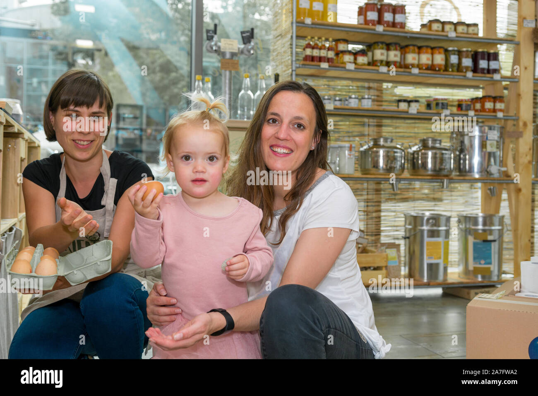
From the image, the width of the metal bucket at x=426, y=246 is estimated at 0.7 feet.
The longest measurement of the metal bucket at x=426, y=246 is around 1.2 feet.
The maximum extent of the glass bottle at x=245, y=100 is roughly 0.8 feet.
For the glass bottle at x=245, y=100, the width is 0.3 feet.
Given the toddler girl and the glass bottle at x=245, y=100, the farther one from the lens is the glass bottle.
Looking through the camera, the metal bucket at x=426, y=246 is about 12.9 feet away.
